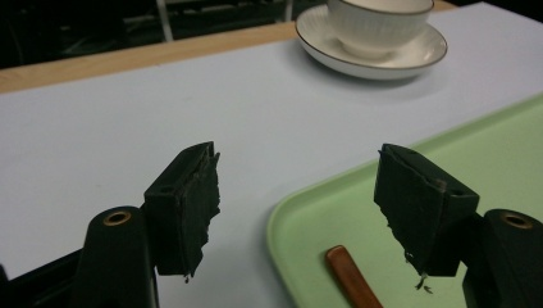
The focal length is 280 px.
what is distance of the spot at pixel (x=274, y=168) to the camera
A rough figure will do. Don't use digits. Answer: Twenty-two centimetres.
Out of the spot at pixel (x=64, y=204) and the spot at pixel (x=290, y=118), which is closer in? Answer: The spot at pixel (x=64, y=204).
When you look at this picture and think about how far things are from the camera, which would you say is nearer, the spot at pixel (x=19, y=191) or the spot at pixel (x=361, y=122)? Answer: The spot at pixel (x=19, y=191).
Estimate depth: the spot at pixel (x=287, y=59). A rough figure will do. Don't use digits. Answer: Thirty-five centimetres.
How far back from the lens is the spot at pixel (x=205, y=186)? A rough figure will do. Don't use digits. Answer: Nine centimetres.
Straight-line distance, the spot at pixel (x=205, y=186) to the spot at pixel (x=290, y=118)? A rough figure will do. Don't use digits. Answer: Nineteen centimetres.
